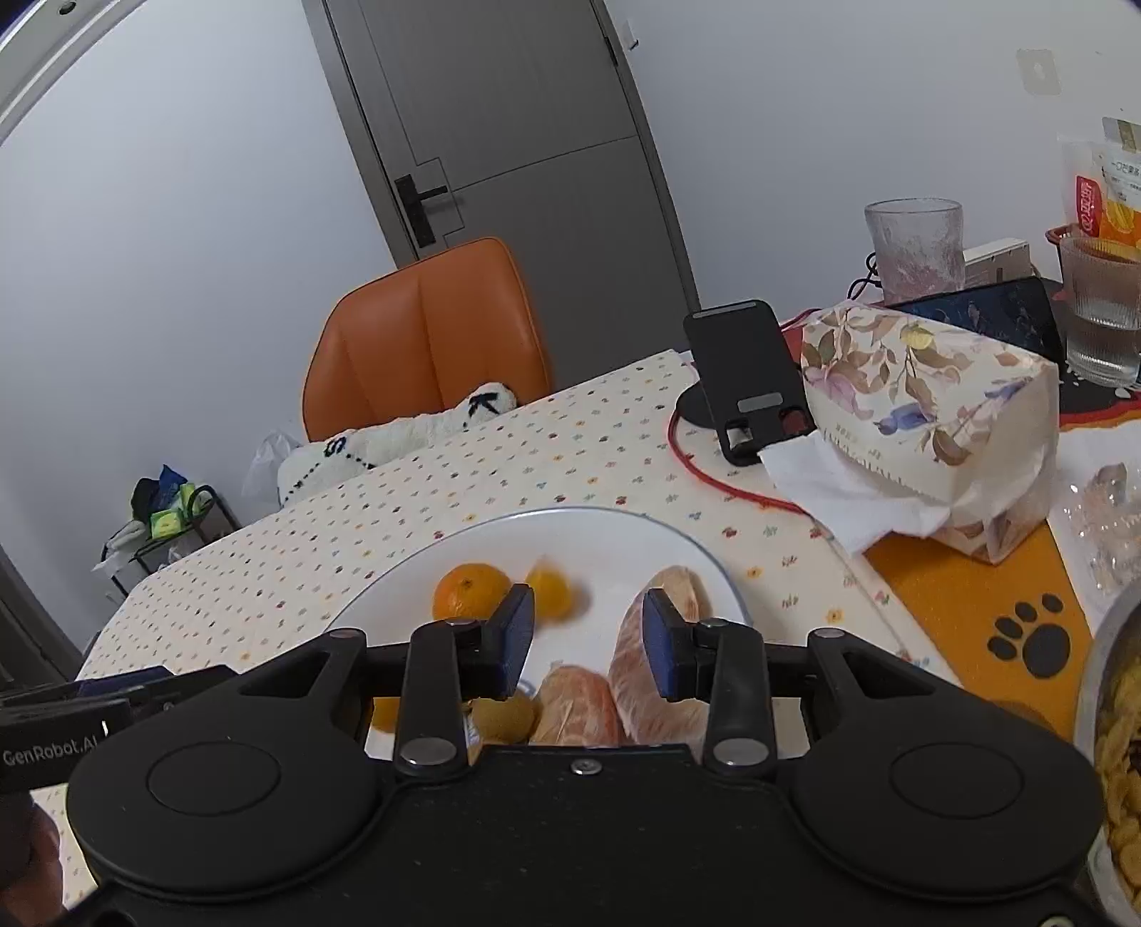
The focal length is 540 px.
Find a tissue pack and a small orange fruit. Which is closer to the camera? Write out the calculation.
Tissue pack: at (945, 410), depth ≈ 18.5 cm
Small orange fruit: at (556, 590), depth ≈ 24.6 cm
Comparison: 18.5 < 24.6
Closer to the camera: tissue pack
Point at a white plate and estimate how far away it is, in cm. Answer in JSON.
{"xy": [607, 552], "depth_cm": 24.3}
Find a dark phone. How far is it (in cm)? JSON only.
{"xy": [1012, 310], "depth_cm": 27.2}
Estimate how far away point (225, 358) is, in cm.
145.6
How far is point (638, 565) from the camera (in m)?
0.232
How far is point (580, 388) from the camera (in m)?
0.498
